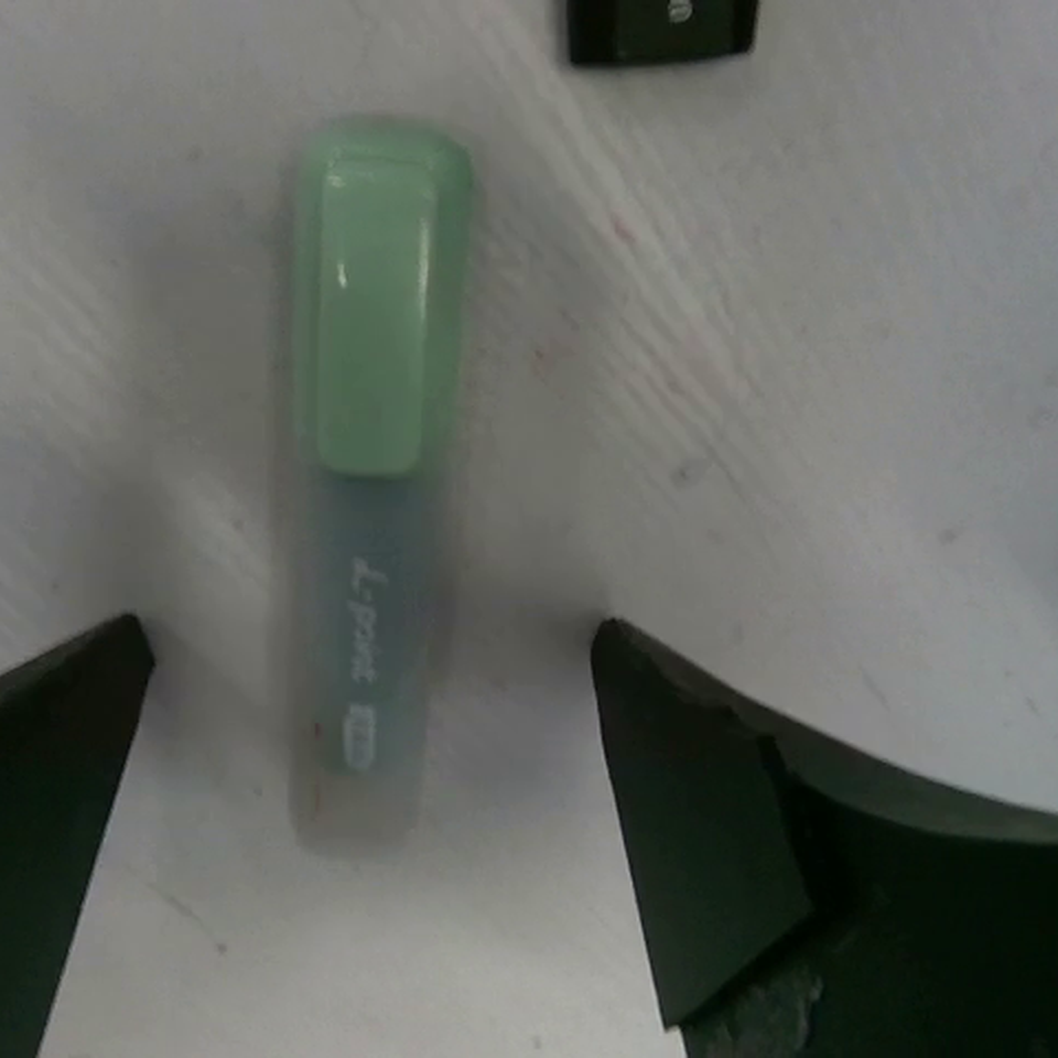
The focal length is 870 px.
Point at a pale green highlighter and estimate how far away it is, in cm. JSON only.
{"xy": [371, 530], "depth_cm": 12.9}
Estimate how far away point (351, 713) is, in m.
0.14
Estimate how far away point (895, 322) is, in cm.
13.3
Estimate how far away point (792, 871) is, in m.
0.08
